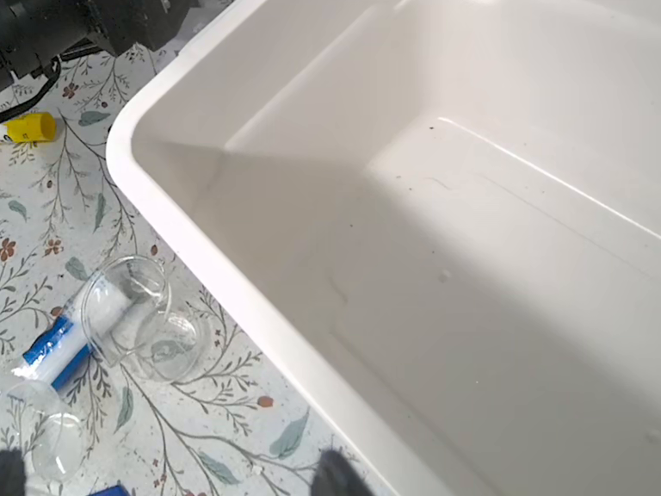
camera depth of the spot at (93, 489): 354mm.
closest to lens, the spot at (657, 320) or the spot at (445, 131): The spot at (657, 320).
depth of the spot at (651, 481): 333mm.
the spot at (487, 92) range from camera: 392mm.
camera proximity the spot at (146, 101) vs the spot at (463, 418): The spot at (146, 101).
